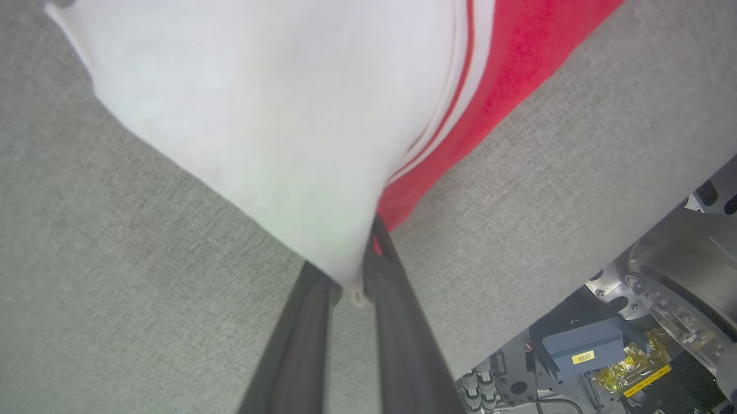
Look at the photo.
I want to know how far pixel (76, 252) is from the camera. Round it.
approx. 13 cm
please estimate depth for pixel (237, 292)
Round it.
approx. 14 cm
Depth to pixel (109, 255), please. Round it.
approx. 13 cm
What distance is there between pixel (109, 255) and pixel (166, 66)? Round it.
approx. 10 cm
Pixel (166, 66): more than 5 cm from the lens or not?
yes
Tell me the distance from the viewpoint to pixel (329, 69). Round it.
approx. 10 cm
